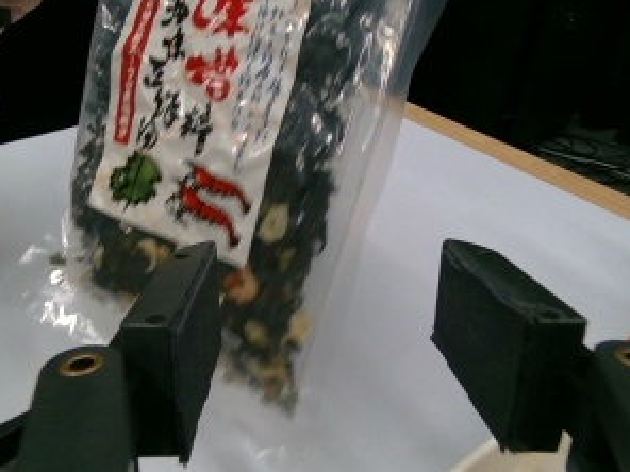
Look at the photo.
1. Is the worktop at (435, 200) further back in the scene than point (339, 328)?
yes
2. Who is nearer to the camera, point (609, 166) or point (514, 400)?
point (514, 400)
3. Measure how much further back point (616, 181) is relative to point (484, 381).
161.1 cm
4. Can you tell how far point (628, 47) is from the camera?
176.9 cm
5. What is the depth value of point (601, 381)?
6.6 cm
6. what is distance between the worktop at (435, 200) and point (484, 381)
35.8 cm
